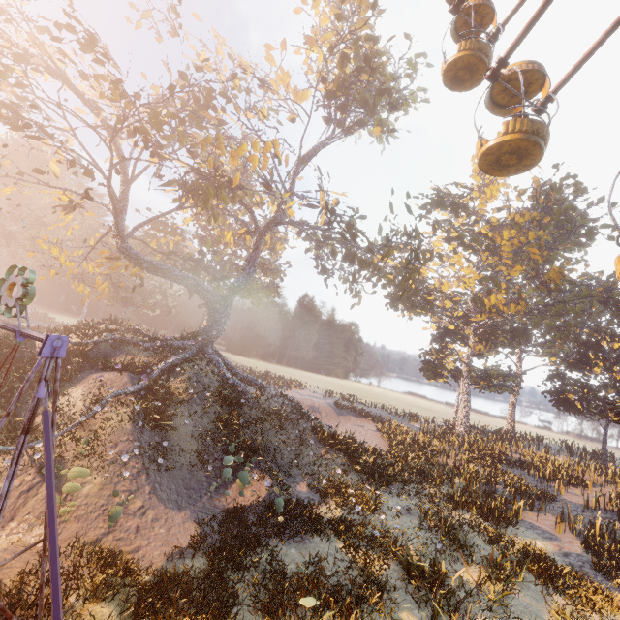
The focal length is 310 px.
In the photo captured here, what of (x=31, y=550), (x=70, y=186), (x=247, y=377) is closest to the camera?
(x=31, y=550)

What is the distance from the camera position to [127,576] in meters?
8.18

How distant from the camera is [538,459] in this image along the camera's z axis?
2725 cm

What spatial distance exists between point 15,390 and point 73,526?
880cm

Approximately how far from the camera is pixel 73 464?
11656 millimetres

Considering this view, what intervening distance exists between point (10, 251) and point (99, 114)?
163 feet

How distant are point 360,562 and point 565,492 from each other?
17.0 meters

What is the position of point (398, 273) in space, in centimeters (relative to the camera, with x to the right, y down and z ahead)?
(1012, -415, 3538)

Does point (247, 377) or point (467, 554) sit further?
point (247, 377)

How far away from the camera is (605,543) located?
50.4 feet

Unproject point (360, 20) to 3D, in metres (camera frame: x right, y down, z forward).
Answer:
(3.33, -18.95, 20.31)

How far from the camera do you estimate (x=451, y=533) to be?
1274cm

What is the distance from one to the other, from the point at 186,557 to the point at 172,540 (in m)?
0.98

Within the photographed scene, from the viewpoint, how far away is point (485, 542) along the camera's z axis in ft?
44.5

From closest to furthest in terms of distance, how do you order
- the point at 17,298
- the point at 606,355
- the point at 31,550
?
the point at 17,298 < the point at 31,550 < the point at 606,355

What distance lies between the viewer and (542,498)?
17906 mm

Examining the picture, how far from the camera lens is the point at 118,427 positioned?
45.0 ft

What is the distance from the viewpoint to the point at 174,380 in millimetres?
18141

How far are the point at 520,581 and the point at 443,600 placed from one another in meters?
3.39

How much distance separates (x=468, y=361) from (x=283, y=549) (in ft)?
99.1

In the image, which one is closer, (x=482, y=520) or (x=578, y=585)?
(x=578, y=585)

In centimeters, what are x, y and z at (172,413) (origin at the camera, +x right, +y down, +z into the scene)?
(-702, 528, 1587)

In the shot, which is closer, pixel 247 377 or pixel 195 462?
pixel 195 462
